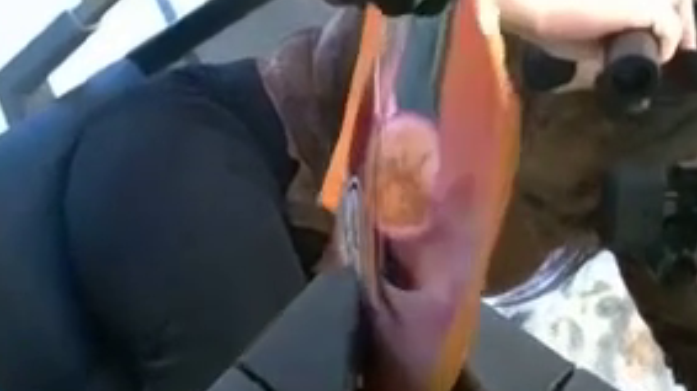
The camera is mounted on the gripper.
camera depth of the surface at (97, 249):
62.9 centimeters
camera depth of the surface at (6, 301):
65.1 centimeters
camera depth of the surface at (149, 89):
73.2 centimeters
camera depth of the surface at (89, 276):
63.2 centimeters
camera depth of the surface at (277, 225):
63.9 centimeters
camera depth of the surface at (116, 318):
60.9 centimeters
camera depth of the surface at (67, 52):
77.4 centimeters
